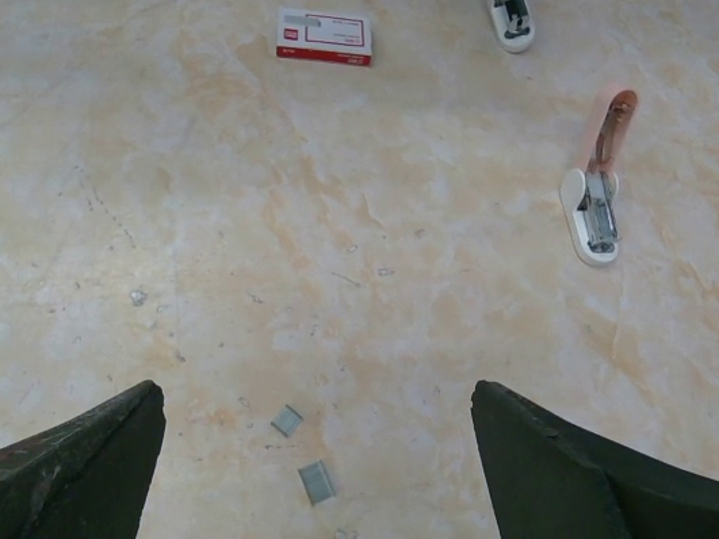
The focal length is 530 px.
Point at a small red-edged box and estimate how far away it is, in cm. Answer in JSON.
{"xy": [310, 34], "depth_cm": 37.6}
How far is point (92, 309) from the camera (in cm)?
29.2
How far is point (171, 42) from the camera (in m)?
0.37
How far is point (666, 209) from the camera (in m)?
0.38
